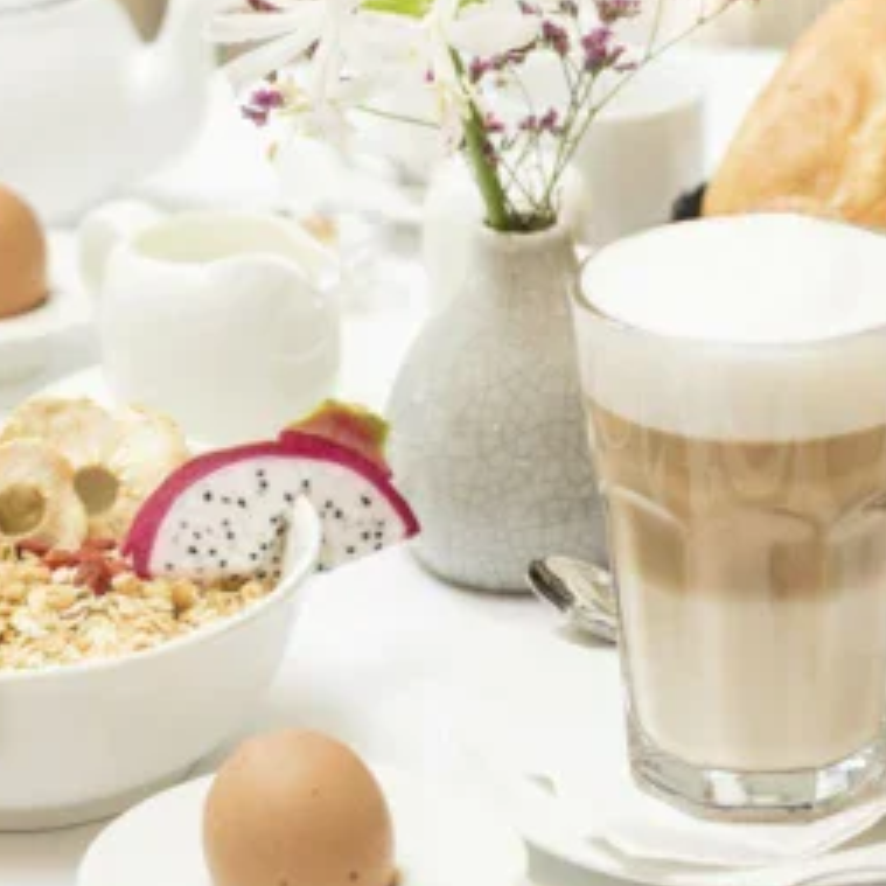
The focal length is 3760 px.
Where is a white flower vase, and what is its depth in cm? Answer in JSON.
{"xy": [499, 418], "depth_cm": 100.3}
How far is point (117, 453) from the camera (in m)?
0.987
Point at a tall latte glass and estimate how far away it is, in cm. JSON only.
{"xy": [758, 495], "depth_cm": 87.2}
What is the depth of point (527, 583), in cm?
101.3
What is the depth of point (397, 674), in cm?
97.5
